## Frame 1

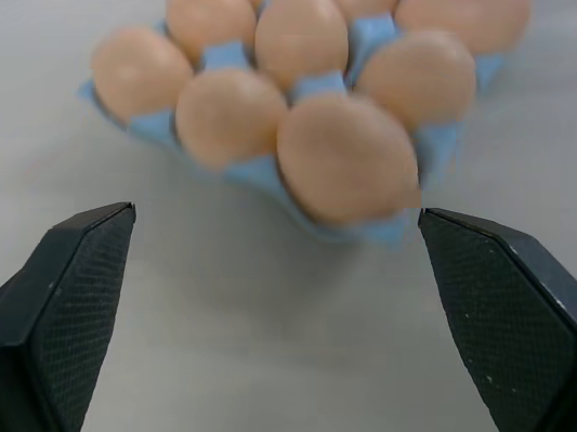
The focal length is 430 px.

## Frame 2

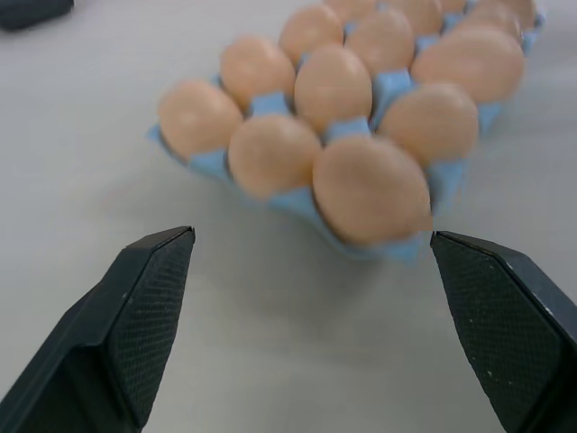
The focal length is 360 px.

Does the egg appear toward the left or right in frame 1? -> Left
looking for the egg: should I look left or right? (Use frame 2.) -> Left
